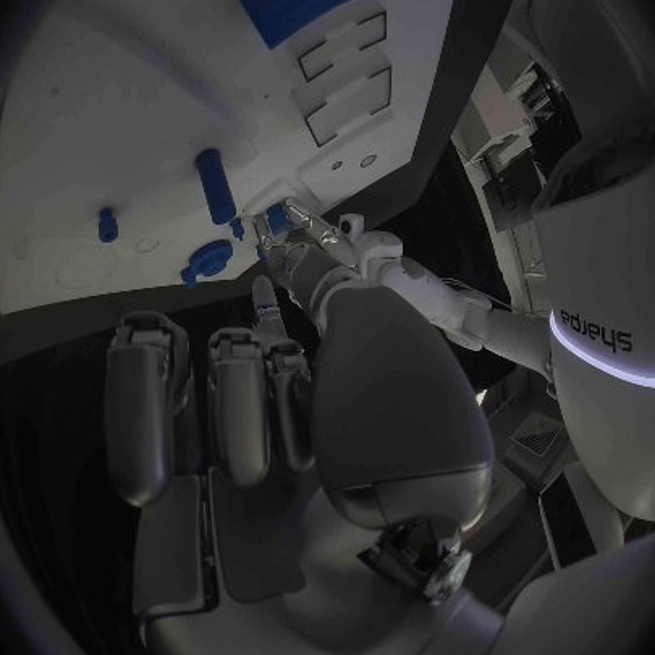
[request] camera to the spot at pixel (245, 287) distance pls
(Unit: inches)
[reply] Roughly 21.4 inches from the viewpoint.
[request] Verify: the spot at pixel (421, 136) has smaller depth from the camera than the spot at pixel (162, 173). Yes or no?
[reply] No
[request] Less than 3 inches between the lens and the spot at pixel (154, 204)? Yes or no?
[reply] No
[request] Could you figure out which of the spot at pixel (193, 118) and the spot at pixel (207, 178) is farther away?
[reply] The spot at pixel (207, 178), it's more distant.
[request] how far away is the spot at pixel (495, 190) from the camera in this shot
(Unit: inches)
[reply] About 70.4 inches.
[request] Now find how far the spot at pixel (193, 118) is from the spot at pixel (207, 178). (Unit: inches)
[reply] Estimated: 1.3 inches.
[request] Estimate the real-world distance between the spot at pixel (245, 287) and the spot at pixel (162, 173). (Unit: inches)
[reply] Looks like 18.2 inches.
